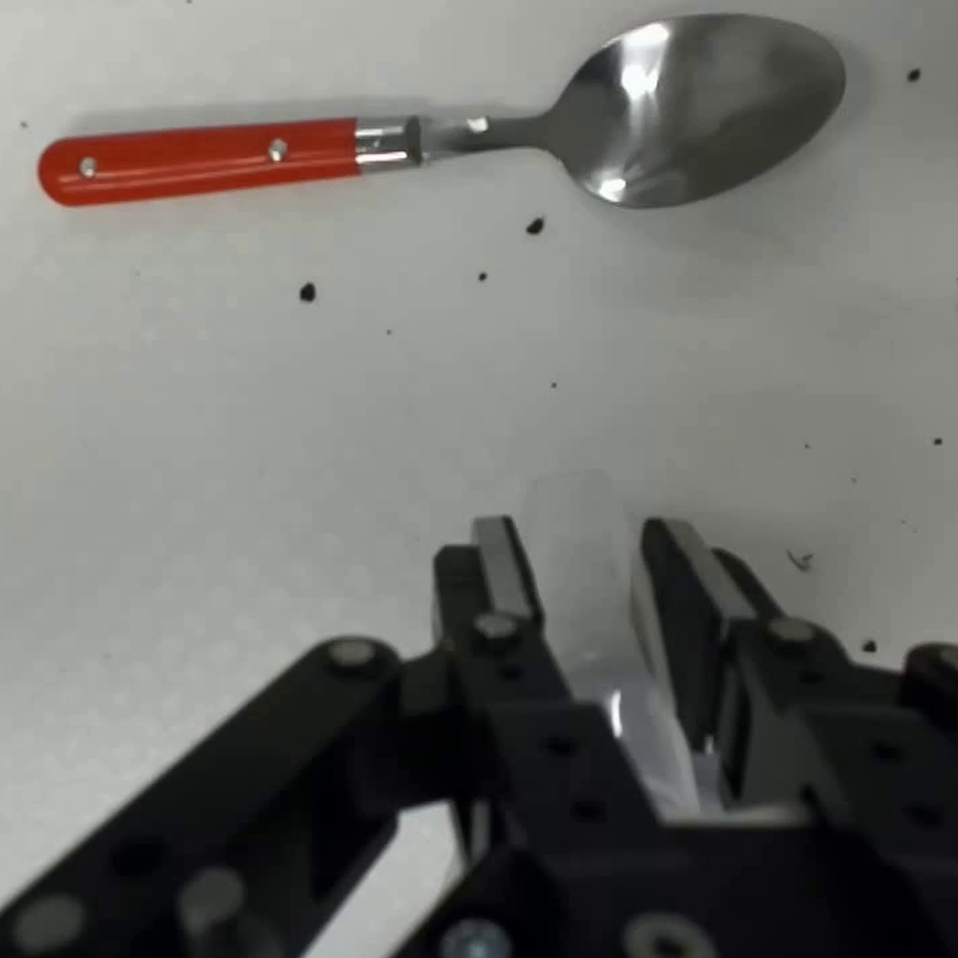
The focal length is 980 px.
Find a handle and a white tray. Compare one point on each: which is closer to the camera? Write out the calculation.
Handle: pixel (103, 169), depth: about 25.2 cm
White tray: pixel (126, 468), depth: about 28.0 cm
Depths: 25.2 < 28.0
Closer: handle
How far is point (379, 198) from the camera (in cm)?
25.2
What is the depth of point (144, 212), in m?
0.264
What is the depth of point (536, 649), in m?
0.125
